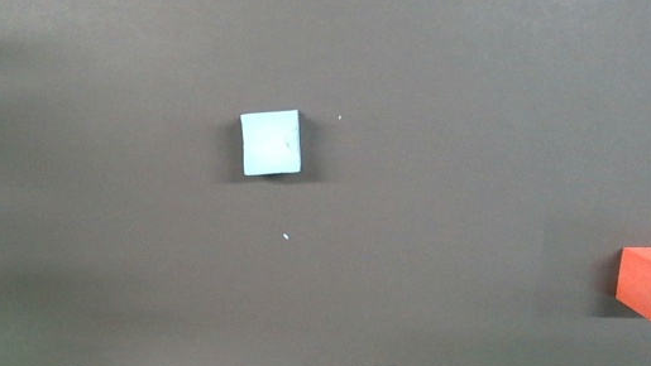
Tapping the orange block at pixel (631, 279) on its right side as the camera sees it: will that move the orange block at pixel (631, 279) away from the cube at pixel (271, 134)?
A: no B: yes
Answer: A
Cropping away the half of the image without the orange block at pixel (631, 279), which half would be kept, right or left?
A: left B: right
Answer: B
